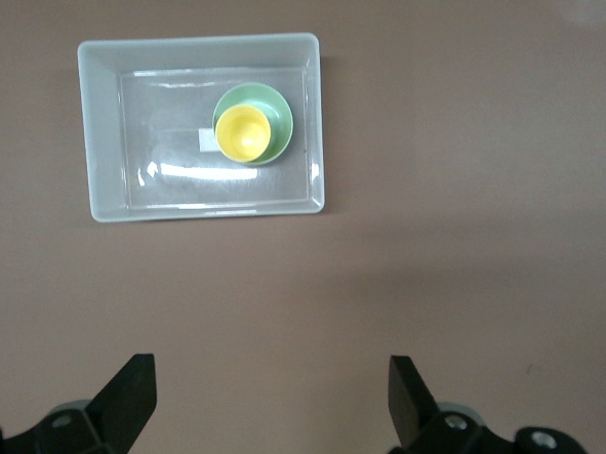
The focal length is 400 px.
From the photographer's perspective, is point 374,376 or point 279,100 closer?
point 279,100

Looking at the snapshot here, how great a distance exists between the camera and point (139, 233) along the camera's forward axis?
63.7cm

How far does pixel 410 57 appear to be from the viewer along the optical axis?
0.634 metres

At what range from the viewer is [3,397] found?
2.127 ft

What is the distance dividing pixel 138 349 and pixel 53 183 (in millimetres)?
302

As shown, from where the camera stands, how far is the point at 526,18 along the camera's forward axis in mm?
637

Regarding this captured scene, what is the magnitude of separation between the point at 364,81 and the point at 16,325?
0.691 metres

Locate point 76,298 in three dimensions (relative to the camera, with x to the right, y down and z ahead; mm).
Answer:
(-371, 118, 641)

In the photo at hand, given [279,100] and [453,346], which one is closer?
[279,100]

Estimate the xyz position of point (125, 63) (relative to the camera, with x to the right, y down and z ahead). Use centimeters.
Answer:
(-26.0, -24.0, 57.6)

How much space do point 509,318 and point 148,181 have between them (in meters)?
0.642

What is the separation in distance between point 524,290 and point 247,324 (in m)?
0.471

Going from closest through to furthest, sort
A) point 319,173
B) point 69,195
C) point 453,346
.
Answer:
1. point 319,173
2. point 69,195
3. point 453,346

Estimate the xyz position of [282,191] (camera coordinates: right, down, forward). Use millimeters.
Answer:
(-33, -58, 643)

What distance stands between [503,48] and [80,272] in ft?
2.538

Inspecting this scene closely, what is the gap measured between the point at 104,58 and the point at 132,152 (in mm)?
139

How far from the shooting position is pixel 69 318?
643 millimetres

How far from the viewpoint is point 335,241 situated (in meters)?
0.652

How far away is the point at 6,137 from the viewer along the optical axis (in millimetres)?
615

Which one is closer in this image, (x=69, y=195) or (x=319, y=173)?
(x=319, y=173)

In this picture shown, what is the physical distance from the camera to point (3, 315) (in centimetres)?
63.7

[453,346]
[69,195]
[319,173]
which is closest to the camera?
[319,173]

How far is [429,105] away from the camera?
2.103 feet
